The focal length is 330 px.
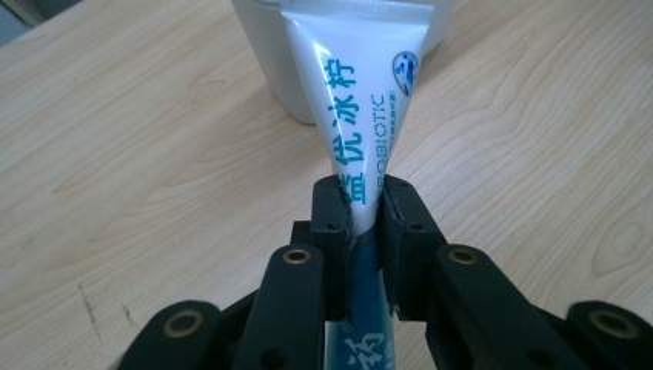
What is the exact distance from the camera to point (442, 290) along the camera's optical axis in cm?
6.6

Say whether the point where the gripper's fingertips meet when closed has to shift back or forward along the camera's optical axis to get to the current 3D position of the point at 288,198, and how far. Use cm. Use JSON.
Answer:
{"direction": "forward", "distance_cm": 12.1}

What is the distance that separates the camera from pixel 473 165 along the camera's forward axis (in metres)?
0.231

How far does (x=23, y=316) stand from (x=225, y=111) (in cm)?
19.4

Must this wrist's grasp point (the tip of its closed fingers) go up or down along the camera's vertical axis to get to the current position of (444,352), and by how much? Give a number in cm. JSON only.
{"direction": "down", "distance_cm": 2.6}

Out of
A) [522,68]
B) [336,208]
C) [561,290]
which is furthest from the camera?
[522,68]

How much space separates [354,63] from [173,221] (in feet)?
0.634

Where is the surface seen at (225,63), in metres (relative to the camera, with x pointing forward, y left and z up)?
(0.285, 0.085, 0.103)

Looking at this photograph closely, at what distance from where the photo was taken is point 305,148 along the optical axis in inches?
9.74

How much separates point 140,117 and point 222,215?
0.116m

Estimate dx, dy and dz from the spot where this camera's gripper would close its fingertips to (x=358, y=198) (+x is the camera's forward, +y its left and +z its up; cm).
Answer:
(-2.1, 0.2, 0.3)

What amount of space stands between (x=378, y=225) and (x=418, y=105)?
0.180 meters

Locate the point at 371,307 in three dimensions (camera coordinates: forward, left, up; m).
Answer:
(0.089, -0.012, -0.033)

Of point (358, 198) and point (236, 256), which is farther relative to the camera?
point (236, 256)

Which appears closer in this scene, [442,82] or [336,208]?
[336,208]

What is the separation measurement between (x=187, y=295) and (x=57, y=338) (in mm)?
86

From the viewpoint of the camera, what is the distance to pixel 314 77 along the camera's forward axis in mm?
94

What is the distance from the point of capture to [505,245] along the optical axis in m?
0.209

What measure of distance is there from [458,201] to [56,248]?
28.3 cm

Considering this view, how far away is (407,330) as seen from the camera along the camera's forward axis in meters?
0.196

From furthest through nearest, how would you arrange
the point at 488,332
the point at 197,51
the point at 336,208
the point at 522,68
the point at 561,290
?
the point at 197,51 > the point at 522,68 > the point at 561,290 > the point at 336,208 > the point at 488,332

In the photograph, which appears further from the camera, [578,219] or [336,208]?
[578,219]

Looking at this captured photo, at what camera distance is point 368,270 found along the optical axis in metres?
0.092

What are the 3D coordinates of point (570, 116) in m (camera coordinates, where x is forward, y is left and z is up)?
(0.238, -0.177, 0.049)

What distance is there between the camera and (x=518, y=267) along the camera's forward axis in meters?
0.203

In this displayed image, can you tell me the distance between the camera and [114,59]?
299 mm

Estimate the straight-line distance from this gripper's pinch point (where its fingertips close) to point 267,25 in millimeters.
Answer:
118
